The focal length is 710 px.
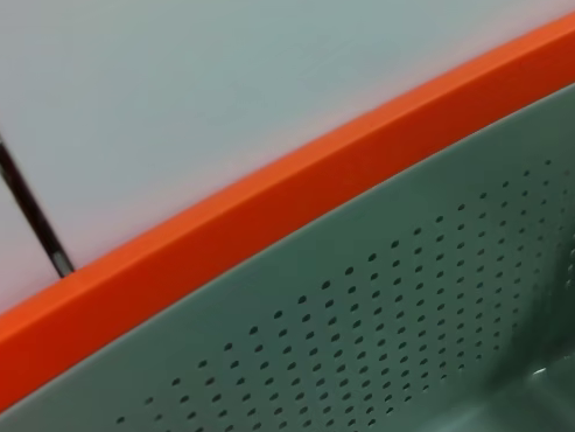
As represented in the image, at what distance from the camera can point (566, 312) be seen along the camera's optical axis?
1.114ft

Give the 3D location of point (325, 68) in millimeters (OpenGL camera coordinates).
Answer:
(11, 42, -206)

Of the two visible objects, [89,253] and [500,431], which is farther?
[500,431]

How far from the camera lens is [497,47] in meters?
0.235

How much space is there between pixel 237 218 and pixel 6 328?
67mm

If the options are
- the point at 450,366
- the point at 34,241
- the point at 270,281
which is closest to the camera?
the point at 34,241

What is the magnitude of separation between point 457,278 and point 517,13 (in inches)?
4.00

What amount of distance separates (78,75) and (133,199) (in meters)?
0.038

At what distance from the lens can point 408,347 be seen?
0.956ft

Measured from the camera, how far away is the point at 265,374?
0.813 feet

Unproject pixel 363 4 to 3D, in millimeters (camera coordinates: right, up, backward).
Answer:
(21, 59, -202)

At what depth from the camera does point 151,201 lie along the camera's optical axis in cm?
19.8

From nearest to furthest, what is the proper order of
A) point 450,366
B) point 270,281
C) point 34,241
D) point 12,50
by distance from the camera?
point 12,50, point 34,241, point 270,281, point 450,366

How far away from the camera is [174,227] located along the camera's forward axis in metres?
0.198

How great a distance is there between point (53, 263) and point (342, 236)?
9.0cm

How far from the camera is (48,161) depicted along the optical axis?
0.178 meters

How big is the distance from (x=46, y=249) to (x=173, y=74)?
57 millimetres

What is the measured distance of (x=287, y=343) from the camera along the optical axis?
246mm

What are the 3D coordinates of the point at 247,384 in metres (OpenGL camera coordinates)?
(-0.014, -0.059, -0.245)

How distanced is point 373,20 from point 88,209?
9.6 cm

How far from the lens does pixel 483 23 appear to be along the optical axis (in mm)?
229

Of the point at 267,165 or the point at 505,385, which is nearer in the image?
the point at 267,165

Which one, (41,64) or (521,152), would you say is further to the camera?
(521,152)
